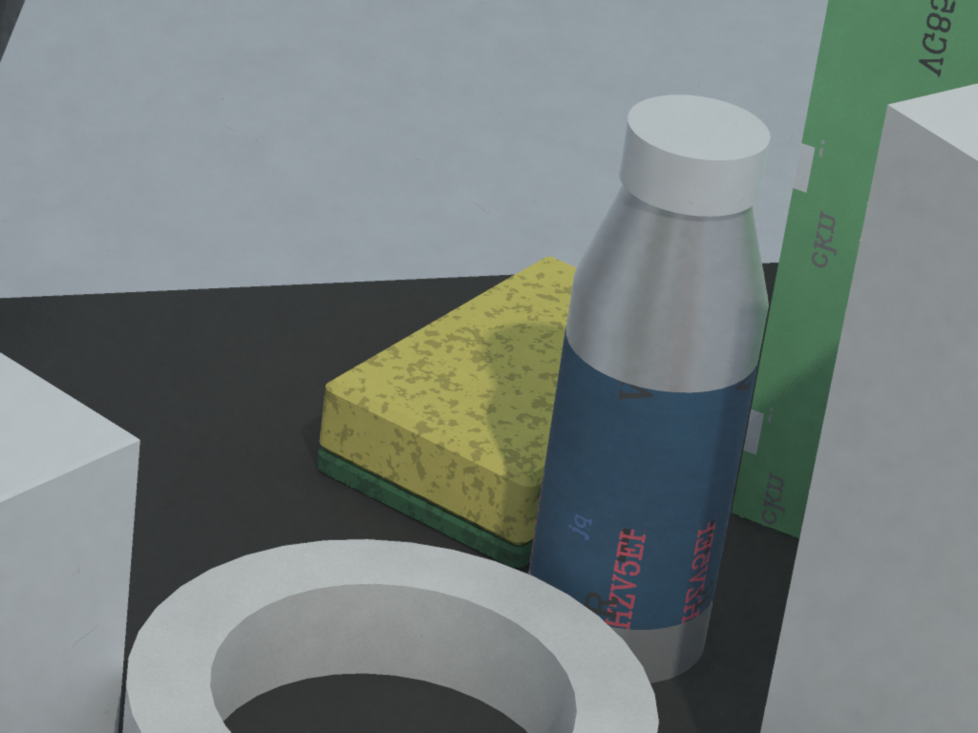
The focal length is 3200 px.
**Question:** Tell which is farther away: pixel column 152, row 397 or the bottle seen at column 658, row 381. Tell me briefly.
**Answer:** Probably pixel column 152, row 397.

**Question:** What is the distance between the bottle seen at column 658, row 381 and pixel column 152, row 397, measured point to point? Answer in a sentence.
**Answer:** I get 16.9 centimetres.

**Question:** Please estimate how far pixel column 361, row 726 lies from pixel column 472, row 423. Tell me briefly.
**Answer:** Close to 9.3 centimetres.

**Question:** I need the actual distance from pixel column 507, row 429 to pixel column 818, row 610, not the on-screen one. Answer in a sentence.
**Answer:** That's roughly 13.4 centimetres.

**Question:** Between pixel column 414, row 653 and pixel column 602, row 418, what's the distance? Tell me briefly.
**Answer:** 6.9 centimetres

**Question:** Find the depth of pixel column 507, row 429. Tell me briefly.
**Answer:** 75.0 centimetres or so.

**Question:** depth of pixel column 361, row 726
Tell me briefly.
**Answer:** Depth: 68.7 centimetres.

